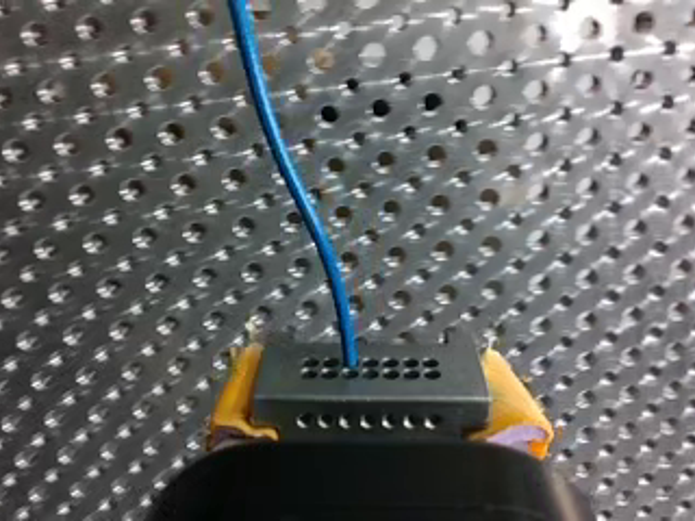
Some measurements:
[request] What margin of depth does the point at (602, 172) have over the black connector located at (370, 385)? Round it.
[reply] 15 centimeters.
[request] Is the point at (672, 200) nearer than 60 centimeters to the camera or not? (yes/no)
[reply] Yes.
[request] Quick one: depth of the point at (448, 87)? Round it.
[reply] 25 centimeters.
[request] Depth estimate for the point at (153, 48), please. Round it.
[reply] 24 centimeters.
